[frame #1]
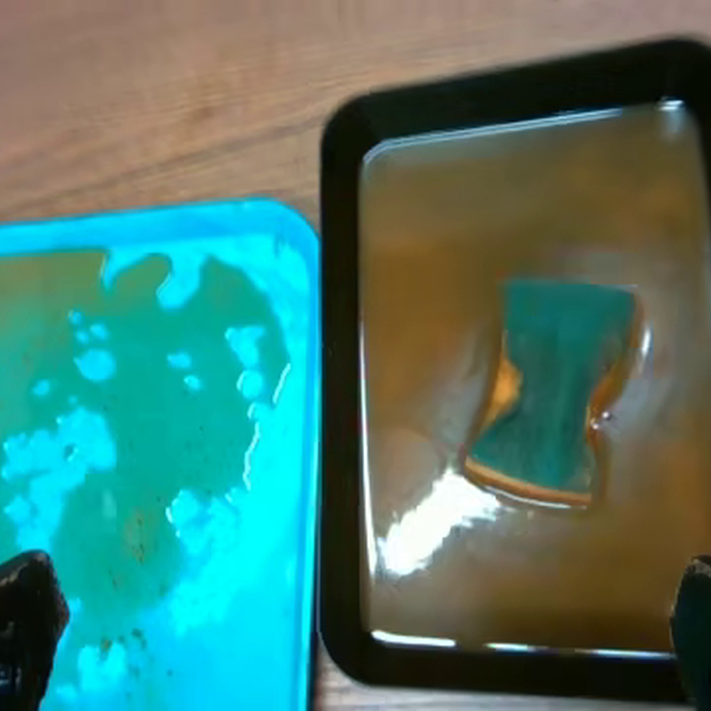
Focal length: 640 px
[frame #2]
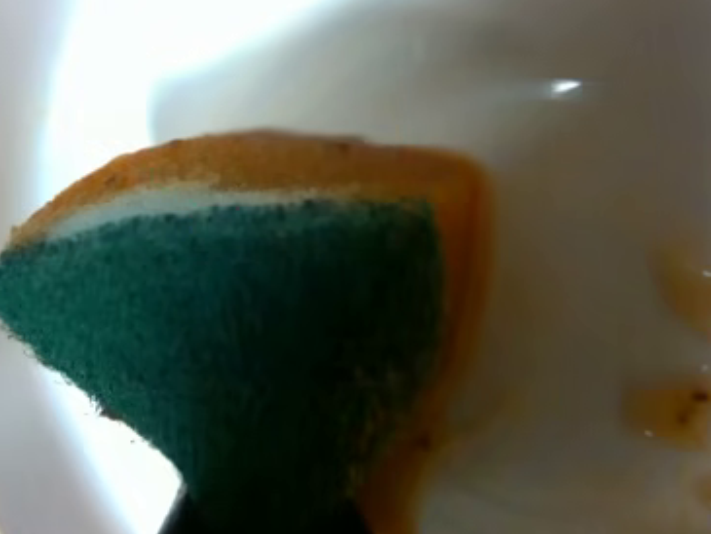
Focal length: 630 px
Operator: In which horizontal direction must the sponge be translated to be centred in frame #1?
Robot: left
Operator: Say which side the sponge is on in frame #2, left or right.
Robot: left
